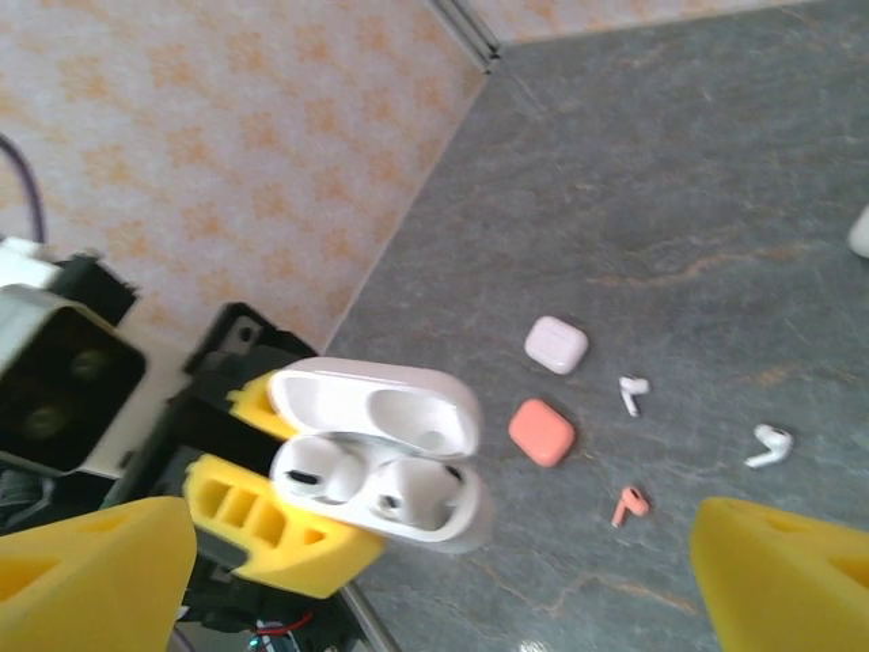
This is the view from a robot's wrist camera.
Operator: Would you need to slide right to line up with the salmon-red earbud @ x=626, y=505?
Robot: yep
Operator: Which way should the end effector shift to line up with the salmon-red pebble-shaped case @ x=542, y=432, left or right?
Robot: right
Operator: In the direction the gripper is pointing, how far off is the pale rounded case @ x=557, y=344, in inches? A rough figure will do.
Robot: 14in
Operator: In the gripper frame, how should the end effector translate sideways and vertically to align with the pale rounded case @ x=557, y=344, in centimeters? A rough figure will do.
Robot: right by 11cm, then down by 16cm
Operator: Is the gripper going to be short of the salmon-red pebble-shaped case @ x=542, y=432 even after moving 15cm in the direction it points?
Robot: yep
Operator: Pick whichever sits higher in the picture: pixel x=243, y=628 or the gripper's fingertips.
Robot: the gripper's fingertips
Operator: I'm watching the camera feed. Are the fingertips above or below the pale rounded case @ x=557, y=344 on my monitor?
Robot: below
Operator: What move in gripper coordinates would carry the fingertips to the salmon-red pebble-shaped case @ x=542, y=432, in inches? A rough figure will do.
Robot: right by 3in, then down by 8in, then forward by 12in
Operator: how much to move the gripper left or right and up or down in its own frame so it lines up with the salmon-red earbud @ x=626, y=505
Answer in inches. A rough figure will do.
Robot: right by 5in, then down by 9in
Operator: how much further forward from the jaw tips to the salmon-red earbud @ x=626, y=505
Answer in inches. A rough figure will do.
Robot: 9in
